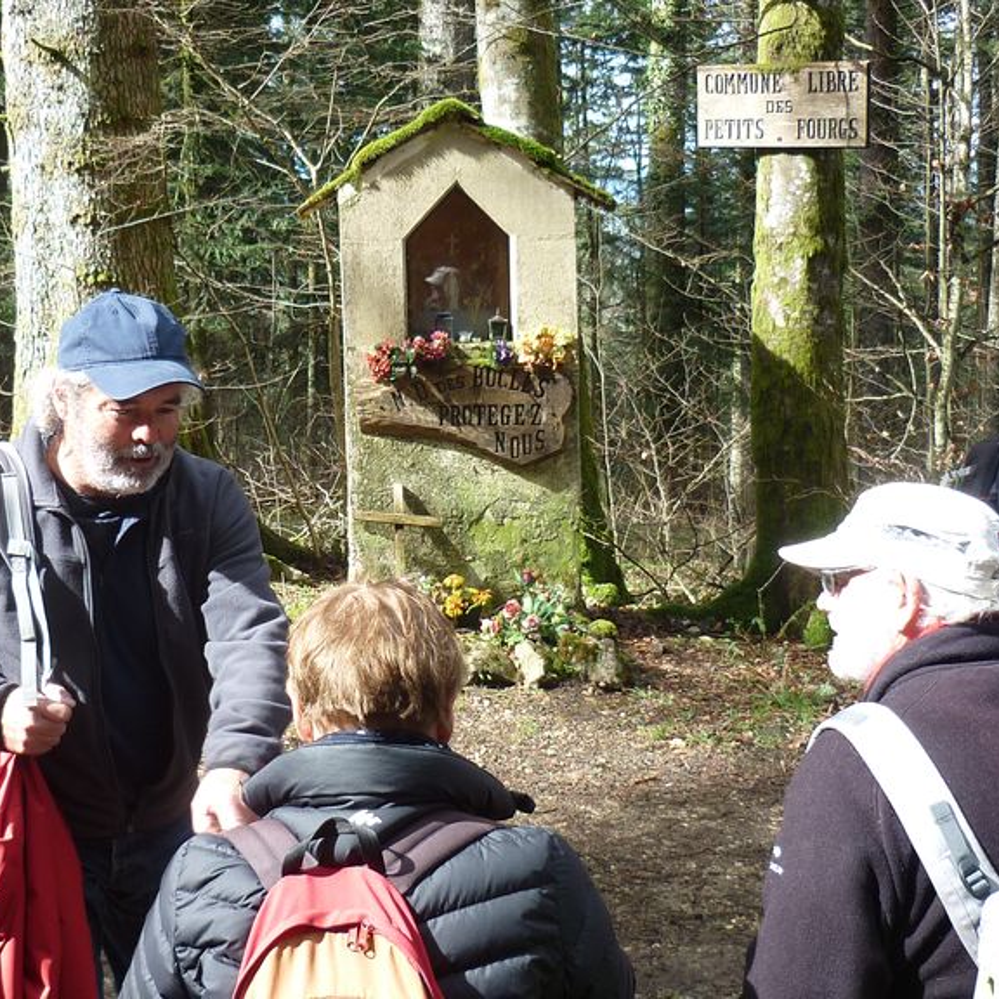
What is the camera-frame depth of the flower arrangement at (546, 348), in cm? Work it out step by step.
Edges: (515, 349), (576, 349)
Actual size parallel to the image plane ≈ 36.7 cm
Size in pixels = 576 − 515 = 61 px
Focal length ≈ 1310 px
Depth = focal length × actual size ÷ size in pixels = 1310 × 36.7 ÷ 61 = 788.1 cm
